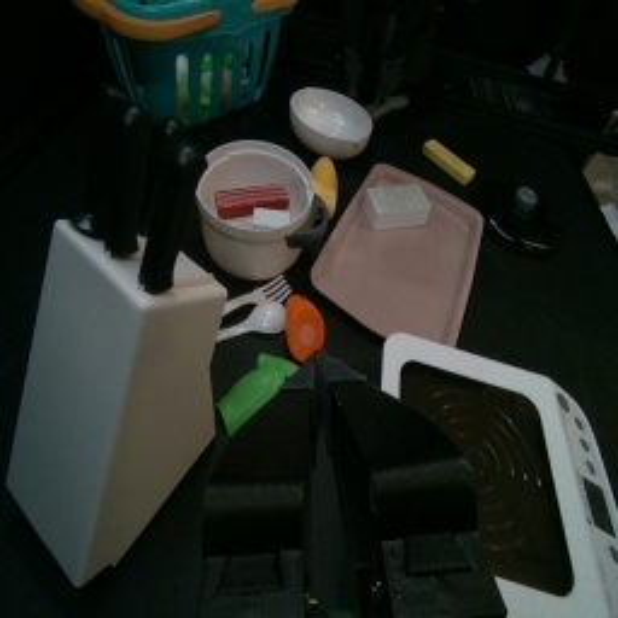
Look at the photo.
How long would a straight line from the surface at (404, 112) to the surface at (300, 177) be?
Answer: Around 26.9 centimetres.
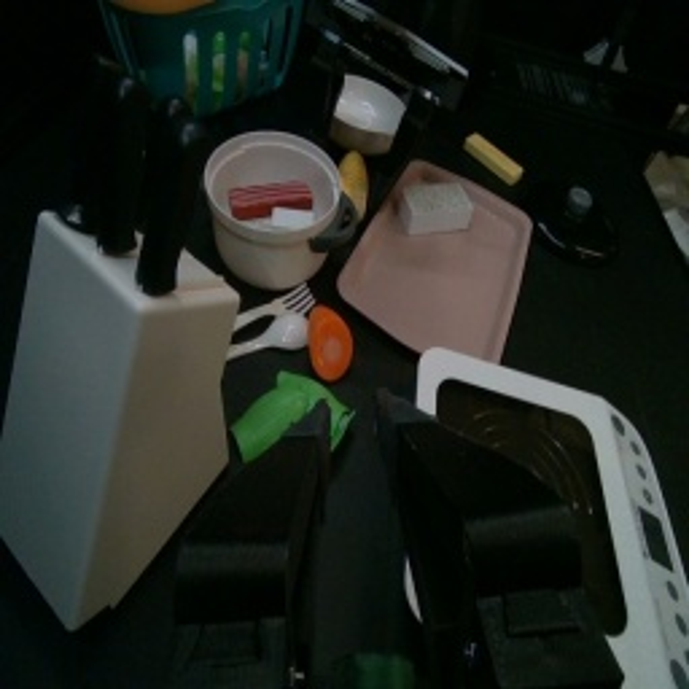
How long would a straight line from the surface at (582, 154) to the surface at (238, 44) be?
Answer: Around 42.6 centimetres.
